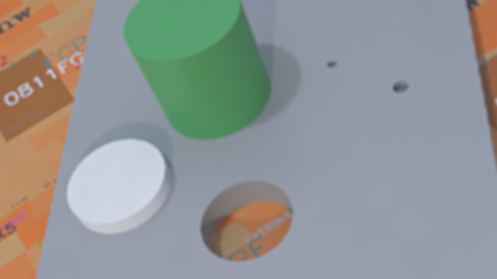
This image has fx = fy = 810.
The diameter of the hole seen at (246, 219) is 0.039 meters.
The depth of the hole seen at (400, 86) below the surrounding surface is 0.005 meters.
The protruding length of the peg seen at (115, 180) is 0.008 meters.
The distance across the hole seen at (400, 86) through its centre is 0.007 meters.
